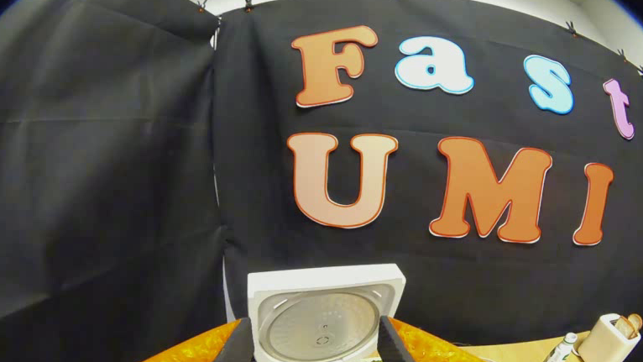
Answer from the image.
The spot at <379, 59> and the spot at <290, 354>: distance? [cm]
87.3 cm
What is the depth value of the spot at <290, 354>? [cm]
35.4 cm
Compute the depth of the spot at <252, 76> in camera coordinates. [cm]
86.6 cm
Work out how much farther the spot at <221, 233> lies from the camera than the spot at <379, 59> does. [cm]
15.2 cm
